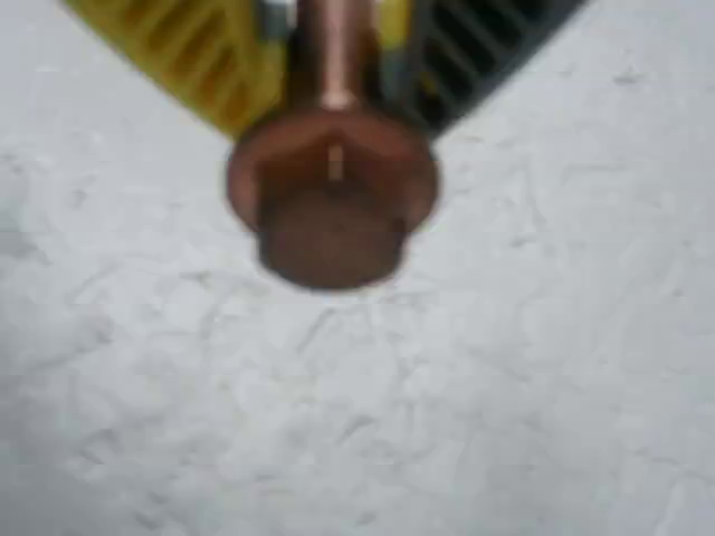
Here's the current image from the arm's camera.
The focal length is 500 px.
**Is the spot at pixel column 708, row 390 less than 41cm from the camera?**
yes

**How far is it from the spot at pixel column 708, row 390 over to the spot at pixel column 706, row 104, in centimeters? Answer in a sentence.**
The Euclidean distance from the spot at pixel column 708, row 390 to the spot at pixel column 706, row 104 measures 12.7cm.

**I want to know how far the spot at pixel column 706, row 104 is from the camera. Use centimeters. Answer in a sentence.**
Seen from the camera, the spot at pixel column 706, row 104 lies at a depth of 18.5cm.

